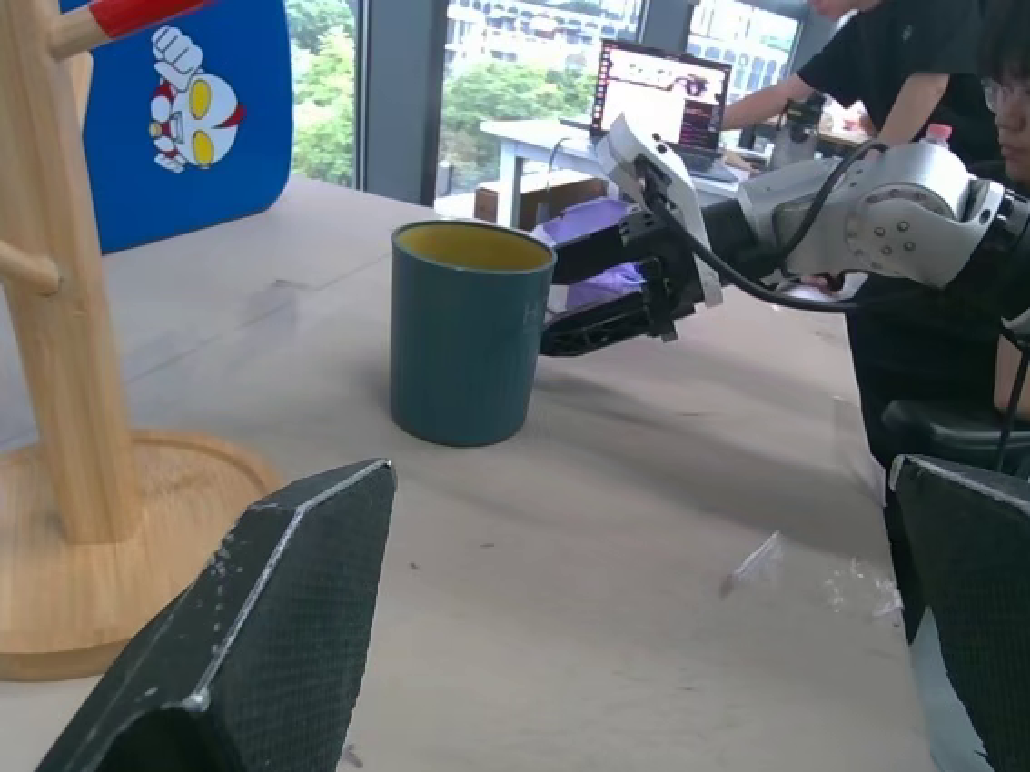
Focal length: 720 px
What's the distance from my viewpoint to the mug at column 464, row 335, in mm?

313

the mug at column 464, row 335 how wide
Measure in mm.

68

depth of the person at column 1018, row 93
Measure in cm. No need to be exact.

81

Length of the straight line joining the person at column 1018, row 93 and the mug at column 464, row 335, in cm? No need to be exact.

82

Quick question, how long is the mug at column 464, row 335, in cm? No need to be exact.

11

